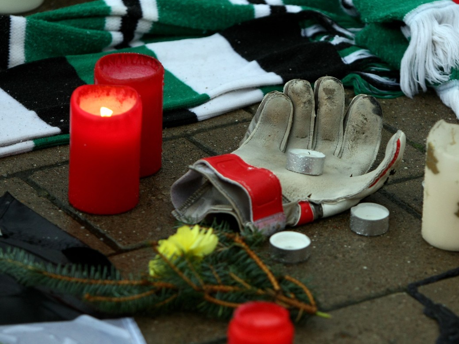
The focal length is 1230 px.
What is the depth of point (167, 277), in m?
1.03
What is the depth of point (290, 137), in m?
1.28
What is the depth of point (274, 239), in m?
1.13
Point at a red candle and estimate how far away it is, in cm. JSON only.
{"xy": [104, 148], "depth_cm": 113.9}
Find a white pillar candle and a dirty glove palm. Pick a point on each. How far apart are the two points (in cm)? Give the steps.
White pillar candle: pixel (458, 188), depth ≈ 110.9 cm
Dirty glove palm: pixel (265, 160), depth ≈ 124.4 cm
Difference in the image plane ≈ 18.4 cm
Depth difference = 124.4 - 110.9 = 13.5 cm
Total distance = √(difference in the image plane² + depth difference²) = √(18.4² + 13.5²) = 22.8 cm
